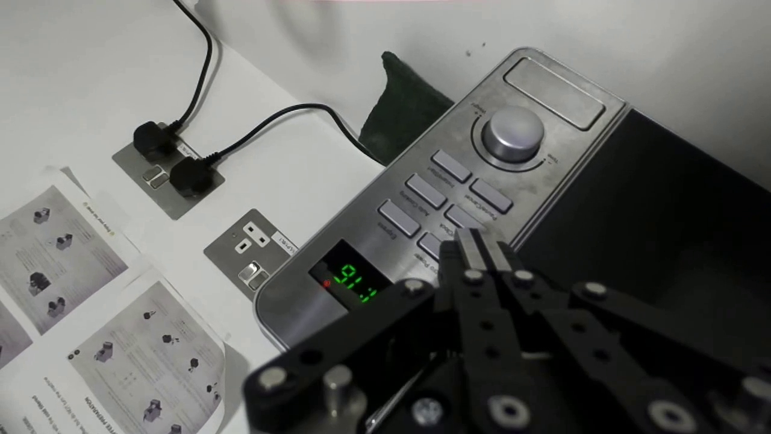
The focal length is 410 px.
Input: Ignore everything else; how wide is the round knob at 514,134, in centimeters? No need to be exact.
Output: 3 cm
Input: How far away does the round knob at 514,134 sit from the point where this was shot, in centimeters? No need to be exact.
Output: 22 cm
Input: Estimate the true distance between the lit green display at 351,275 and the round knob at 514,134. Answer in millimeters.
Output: 116 mm
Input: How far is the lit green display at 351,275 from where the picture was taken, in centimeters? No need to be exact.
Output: 20 cm
